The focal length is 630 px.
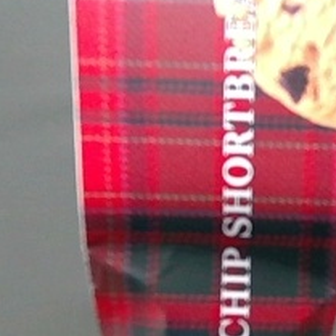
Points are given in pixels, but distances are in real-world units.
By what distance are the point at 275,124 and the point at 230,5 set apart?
0.02 meters

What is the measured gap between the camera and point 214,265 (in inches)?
3.21

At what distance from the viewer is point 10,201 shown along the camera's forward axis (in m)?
0.44

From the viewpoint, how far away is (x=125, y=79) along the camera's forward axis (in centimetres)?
8.2

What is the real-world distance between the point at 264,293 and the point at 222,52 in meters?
0.03

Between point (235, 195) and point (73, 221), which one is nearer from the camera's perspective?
point (235, 195)

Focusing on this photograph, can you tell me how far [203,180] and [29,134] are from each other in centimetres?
36.4

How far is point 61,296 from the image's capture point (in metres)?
0.45

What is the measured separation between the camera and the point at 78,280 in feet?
1.45

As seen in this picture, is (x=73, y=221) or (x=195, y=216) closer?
(x=195, y=216)

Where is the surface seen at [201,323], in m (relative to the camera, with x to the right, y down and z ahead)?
(0.004, 0.021, 0.082)

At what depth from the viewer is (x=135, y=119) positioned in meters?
0.08

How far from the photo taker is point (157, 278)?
8.3 cm

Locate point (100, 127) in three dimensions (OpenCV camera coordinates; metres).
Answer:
(-0.008, -0.005, 0.084)

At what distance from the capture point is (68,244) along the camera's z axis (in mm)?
440

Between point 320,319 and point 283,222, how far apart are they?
0.62 inches

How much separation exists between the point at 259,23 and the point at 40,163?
0.37 meters

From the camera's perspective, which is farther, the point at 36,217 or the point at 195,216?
the point at 36,217

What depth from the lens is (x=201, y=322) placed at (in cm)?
8.2

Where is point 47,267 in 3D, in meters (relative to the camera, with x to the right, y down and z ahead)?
(-0.080, 0.069, 0.443)
